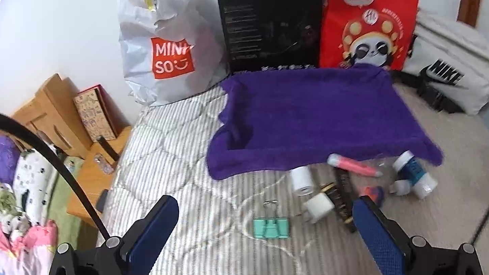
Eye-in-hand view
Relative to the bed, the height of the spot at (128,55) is 14.6 cm.
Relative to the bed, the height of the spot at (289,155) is 3.1 cm.
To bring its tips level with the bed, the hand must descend 14.5 cm.
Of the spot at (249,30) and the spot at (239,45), the spot at (239,45) is lower.
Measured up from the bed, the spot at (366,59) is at 5.2 cm.
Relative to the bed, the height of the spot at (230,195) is 0.0 cm.
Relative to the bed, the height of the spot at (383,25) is 13.9 cm.
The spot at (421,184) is 2.7 cm above the bed.
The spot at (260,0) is 18.5 cm above the bed.
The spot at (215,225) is 0.0 cm above the bed.
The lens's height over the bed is 26.6 cm.
